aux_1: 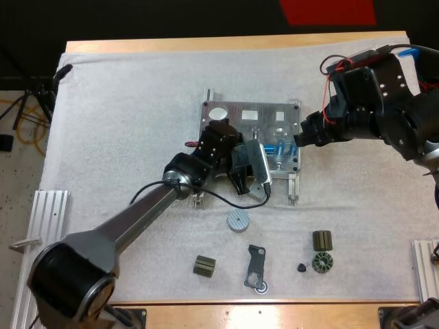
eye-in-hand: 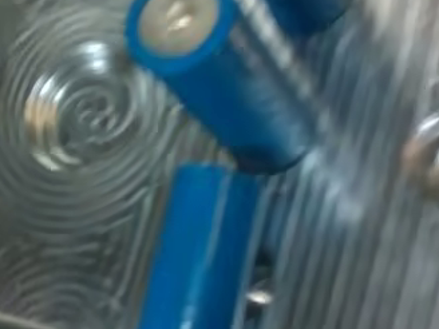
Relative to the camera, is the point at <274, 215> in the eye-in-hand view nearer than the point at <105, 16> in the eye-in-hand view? yes
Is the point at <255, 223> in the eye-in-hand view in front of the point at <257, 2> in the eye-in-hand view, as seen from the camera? yes
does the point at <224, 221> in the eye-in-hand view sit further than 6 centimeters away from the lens yes
